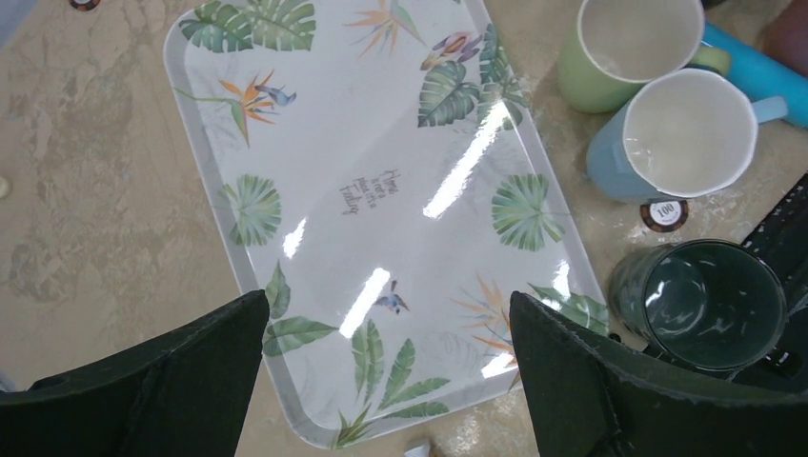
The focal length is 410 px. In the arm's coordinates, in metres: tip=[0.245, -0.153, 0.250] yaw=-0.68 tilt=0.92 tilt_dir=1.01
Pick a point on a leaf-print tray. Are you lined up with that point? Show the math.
Leaf-print tray: at (382, 188)
Spot straight below the gripper: (436, 276)
Error right in the picture ≈ -0.050 m
Error up in the picture ≈ 0.083 m
Picture right, in the arm's axes = (cos(yaw), sin(yaw)) = (cos(-0.68), sin(-0.68)) = (0.778, -0.629)
Picture up, in the arm's axes = (-sin(yaw), cos(yaw)) = (0.629, 0.778)
Move = error right × picture right + error up × picture up = -0.050 × (0.778, -0.629) + 0.083 × (0.629, 0.778) = (0.013, 0.096) m
Goal = tip + move = (0.245, -0.153) + (0.013, 0.096) = (0.258, -0.057) m
Distance to move = √(0.013² + 0.096²) = 0.097 m
Lined up (within 0.02 m)? 0.097 ≥ 0.02, so no
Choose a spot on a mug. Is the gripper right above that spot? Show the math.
Mug: at (672, 149)
Spot straight below the gripper: (436, 276)
Error right in the picture ≈ 0.169 m
Error up in the picture ≈ 0.092 m
Picture right, in the arm's axes = (cos(yaw), sin(yaw)) = (cos(-0.68), sin(-0.68)) = (0.778, -0.629)
Picture up, in the arm's axes = (-sin(yaw), cos(yaw)) = (0.629, 0.778)
Move = error right × picture right + error up × picture up = 0.169 × (0.778, -0.629) + 0.092 × (0.629, 0.778) = (0.189, -0.035) m
Goal = tip + move = (0.245, -0.153) + (0.189, -0.035) = (0.434, -0.188) m
Distance to move = √(0.189² + (-0.035)²) = 0.192 m
Lined up (within 0.02 m)? 0.192 ≥ 0.02, so no
